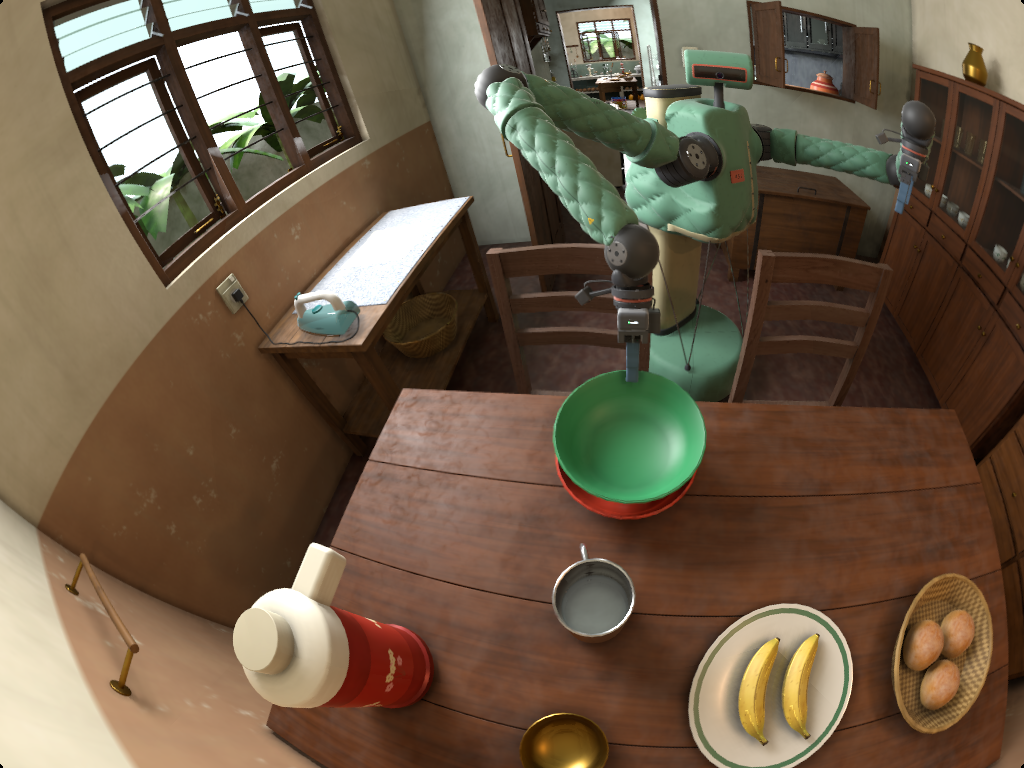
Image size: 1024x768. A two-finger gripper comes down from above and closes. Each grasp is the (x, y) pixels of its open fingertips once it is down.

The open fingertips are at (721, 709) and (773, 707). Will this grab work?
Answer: Yes

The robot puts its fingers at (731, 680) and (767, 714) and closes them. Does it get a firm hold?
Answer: Yes

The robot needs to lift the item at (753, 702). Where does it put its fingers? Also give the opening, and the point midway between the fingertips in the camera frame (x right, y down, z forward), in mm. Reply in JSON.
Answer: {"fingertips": [[724, 701], [774, 673]], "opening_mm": 88, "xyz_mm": [343, 437, 353]}

